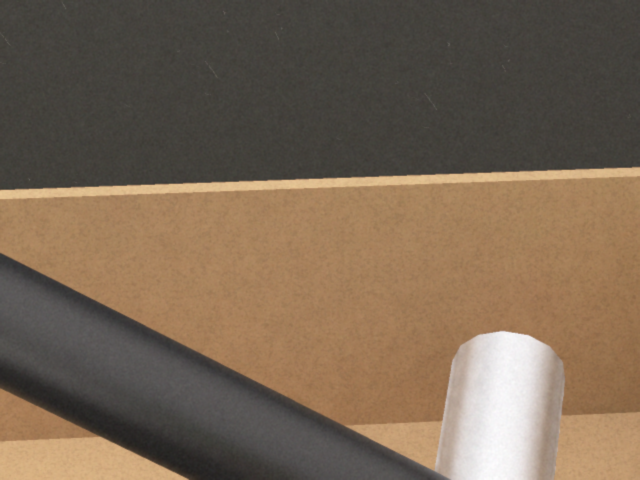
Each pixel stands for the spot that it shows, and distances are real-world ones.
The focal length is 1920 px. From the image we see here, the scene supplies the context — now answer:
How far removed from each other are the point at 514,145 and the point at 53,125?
233mm

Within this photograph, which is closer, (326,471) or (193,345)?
(326,471)

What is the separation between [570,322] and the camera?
49.5 cm

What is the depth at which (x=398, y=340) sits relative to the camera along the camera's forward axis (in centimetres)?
49.3

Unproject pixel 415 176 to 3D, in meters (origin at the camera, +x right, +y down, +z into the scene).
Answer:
(0.023, -0.016, 0.473)

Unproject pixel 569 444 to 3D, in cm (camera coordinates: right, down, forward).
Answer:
(6.5, 5.3, 49.9)

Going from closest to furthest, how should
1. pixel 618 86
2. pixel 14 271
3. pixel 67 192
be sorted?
pixel 14 271
pixel 67 192
pixel 618 86

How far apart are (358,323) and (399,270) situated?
0.018 metres

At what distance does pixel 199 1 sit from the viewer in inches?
35.02

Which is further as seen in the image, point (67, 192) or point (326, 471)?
point (67, 192)

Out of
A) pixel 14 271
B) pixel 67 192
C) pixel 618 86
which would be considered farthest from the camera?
pixel 618 86

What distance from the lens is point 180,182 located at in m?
0.943

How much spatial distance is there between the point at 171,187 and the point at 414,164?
17.26 inches

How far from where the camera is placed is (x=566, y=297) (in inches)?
19.31

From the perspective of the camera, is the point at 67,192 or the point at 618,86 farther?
the point at 618,86

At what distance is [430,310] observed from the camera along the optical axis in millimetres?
489

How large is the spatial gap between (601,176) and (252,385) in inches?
4.76

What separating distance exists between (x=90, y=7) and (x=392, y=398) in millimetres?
453

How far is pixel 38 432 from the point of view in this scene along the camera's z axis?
1.633 ft

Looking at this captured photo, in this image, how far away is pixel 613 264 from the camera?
19.15 inches

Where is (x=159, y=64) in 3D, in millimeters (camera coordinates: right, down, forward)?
(-76, -83, 913)

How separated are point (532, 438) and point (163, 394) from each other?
0.296ft

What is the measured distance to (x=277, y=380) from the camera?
49.6 centimetres
